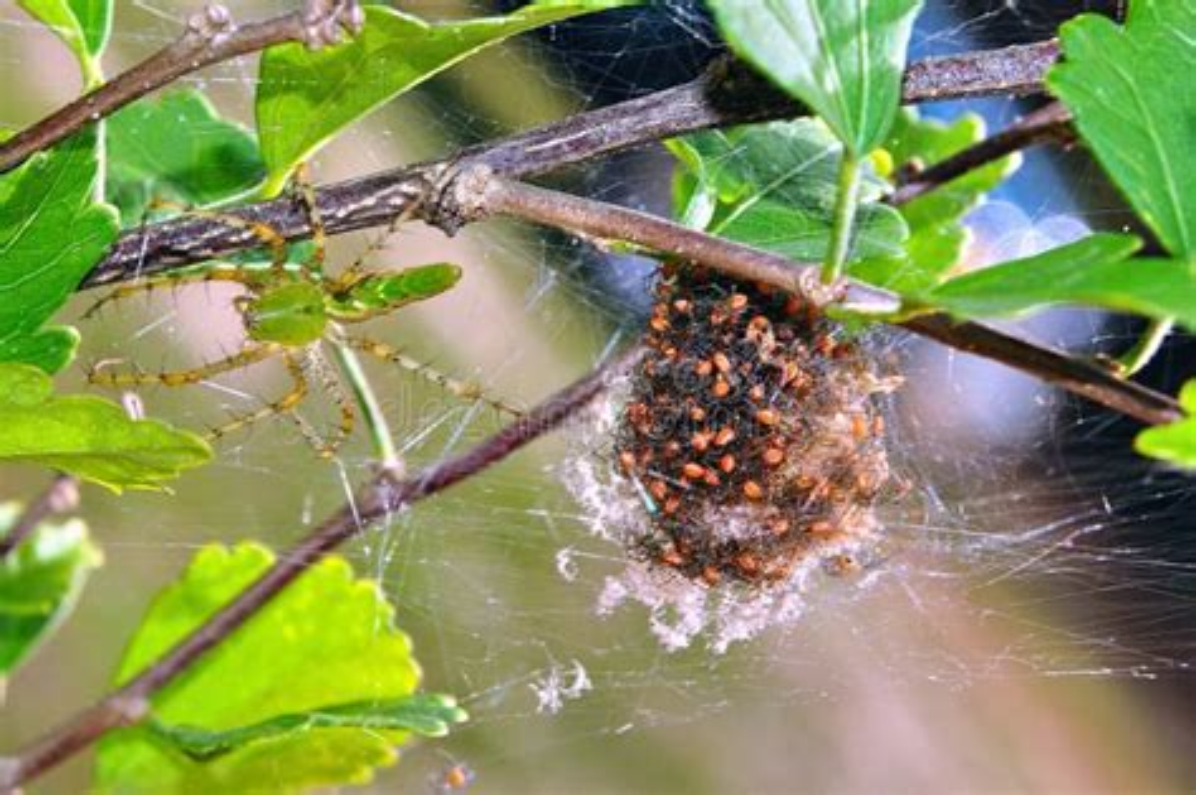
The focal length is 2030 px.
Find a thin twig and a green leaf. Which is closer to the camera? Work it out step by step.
Thin twig: pixel (553, 147), depth ≈ 22.9 cm
Green leaf: pixel (324, 718), depth ≈ 25.4 cm
Depths: 22.9 < 25.4
Closer to the camera: thin twig
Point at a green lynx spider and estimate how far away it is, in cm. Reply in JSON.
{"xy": [299, 321], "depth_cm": 24.9}
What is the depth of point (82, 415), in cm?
21.7
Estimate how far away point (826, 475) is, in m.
0.26
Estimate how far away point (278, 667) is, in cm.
31.6
